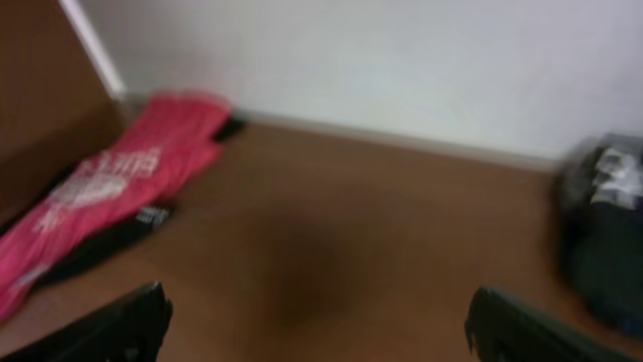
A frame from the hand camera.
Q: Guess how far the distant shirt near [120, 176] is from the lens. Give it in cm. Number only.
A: 60.3
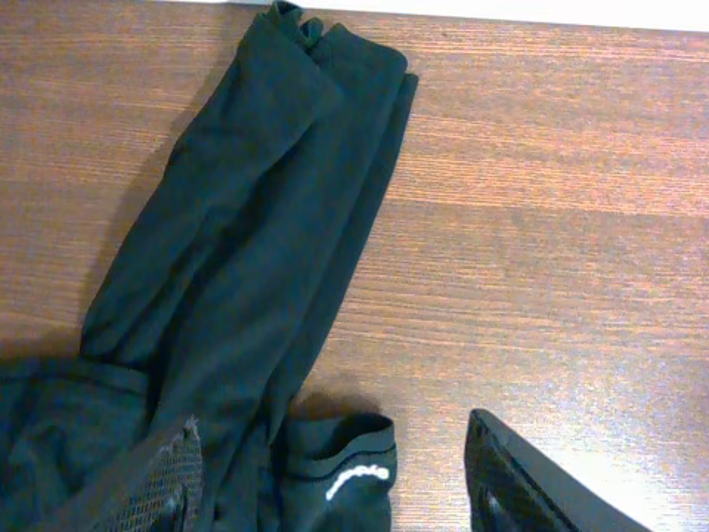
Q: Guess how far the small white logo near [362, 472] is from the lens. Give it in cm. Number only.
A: 32.0
